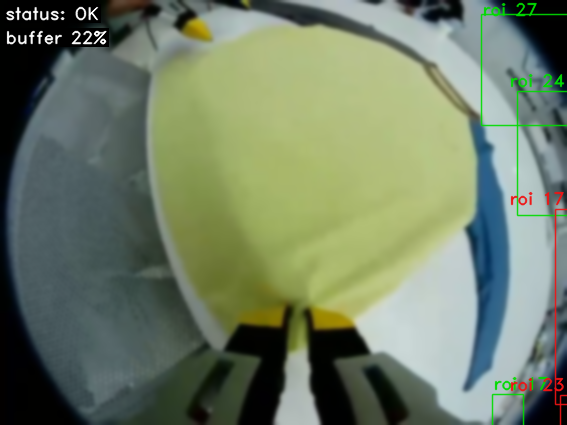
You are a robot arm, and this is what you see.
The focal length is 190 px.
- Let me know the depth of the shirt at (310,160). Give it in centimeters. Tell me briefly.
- About 13.3 cm from the camera.
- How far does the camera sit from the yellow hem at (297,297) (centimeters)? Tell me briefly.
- Looks like 11.8 cm.
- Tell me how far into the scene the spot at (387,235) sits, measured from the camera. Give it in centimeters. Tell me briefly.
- Estimated at 12.7 cm.
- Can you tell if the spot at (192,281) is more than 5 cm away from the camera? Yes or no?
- Yes.
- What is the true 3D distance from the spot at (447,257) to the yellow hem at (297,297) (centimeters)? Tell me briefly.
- Looks like 14.0 cm.
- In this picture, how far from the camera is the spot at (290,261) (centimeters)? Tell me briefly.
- Around 12.1 cm.
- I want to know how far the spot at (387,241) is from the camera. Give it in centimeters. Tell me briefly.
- Roughly 12.6 cm from the viewpoint.
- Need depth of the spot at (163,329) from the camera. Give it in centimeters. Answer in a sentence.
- I'd say 10.6 cm.
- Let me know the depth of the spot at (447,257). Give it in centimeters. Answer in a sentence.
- Its depth is about 12.8 cm.
